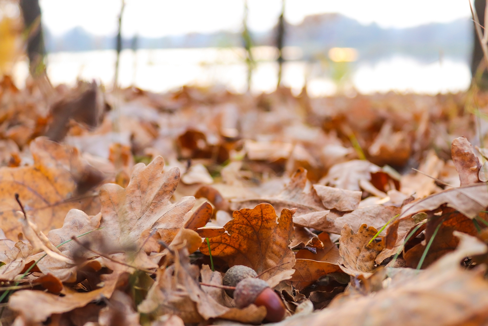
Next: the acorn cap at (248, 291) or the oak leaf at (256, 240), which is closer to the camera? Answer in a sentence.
Checking the acorn cap at (248, 291) against the oak leaf at (256, 240), the one with less depth is the acorn cap.

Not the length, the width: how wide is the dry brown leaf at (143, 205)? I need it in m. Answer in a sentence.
To grasp the dry brown leaf at (143, 205), the gripper must open about 0.058 m.

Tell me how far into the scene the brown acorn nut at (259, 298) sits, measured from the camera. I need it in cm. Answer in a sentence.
The brown acorn nut at (259, 298) has a depth from the camera of 25.5 cm.

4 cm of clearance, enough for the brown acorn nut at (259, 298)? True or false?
true

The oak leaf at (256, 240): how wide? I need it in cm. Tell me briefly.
For the oak leaf at (256, 240), the width is 5.6 cm.

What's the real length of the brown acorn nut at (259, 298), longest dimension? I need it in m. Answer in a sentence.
A ruler laid along the brown acorn nut at (259, 298) would read about 0.028 m.

